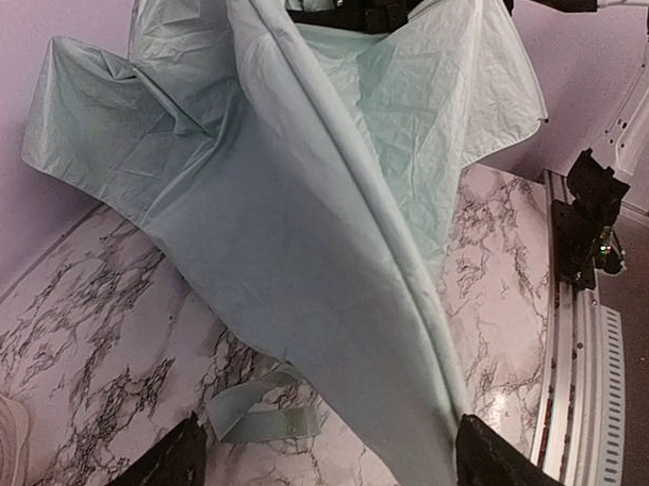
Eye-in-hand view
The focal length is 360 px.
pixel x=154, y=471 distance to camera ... 62 millimeters
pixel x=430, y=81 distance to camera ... 200 millimeters
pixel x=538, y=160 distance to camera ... 641 millimeters
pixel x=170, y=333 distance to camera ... 377 millimeters
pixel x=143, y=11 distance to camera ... 205 millimeters
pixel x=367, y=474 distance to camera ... 274 millimeters
